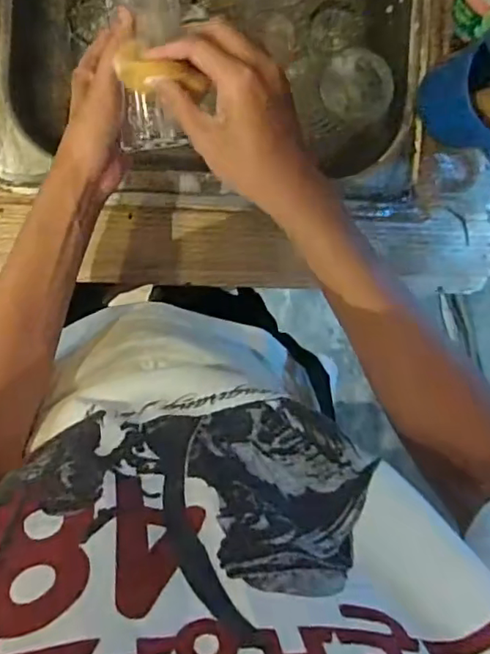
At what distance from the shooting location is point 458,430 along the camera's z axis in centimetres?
43.5

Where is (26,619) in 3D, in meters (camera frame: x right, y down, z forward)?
(-0.097, 0.124, 0.263)

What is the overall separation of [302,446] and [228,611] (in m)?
0.139

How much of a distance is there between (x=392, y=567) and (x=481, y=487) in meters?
0.139

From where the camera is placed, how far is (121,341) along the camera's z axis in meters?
0.479

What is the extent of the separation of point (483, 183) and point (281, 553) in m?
0.491

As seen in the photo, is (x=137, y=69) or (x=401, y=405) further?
(x=401, y=405)

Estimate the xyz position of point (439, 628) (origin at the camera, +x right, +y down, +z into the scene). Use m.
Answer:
(0.082, 0.127, 0.292)

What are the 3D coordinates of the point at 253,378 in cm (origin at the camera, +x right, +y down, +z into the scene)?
(0.4, 4.1, 51.6)

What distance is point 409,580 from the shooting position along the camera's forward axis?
12.45 inches

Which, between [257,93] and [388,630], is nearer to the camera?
[388,630]

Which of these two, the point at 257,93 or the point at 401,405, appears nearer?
the point at 257,93

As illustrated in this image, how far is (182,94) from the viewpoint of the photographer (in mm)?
385

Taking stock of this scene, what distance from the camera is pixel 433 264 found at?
0.657 metres

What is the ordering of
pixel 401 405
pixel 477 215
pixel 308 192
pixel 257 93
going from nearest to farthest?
1. pixel 257 93
2. pixel 308 192
3. pixel 401 405
4. pixel 477 215

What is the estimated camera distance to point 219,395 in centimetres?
43.9

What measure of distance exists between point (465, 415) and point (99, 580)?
0.895ft

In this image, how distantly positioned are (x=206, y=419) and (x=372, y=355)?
135mm

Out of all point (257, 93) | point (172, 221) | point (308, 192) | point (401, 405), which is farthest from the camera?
point (172, 221)

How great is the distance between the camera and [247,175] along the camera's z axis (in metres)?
0.395

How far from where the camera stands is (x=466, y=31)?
57.3 centimetres

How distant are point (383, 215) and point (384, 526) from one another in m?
0.386

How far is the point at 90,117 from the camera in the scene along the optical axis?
41.2 centimetres
